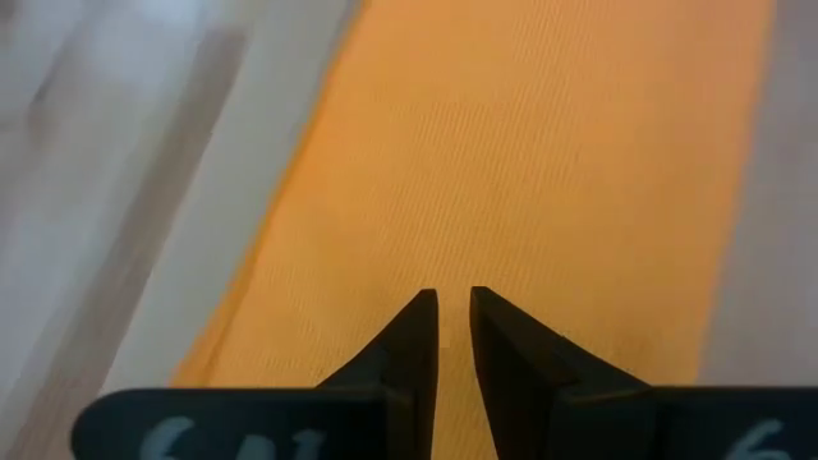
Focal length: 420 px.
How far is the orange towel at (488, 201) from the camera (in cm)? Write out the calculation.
Real span ≈ 15.1 cm
Edge pixels: (296, 155), (721, 258)
Apparent span = √((721 − 296)² + (258 − 155)²) = 437 px
Distance = focal length × real span / apparent span = 420 × 15.1 / 437 = 14.5 cm
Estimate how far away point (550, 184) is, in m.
0.139
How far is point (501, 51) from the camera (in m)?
0.160
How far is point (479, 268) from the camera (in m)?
0.137
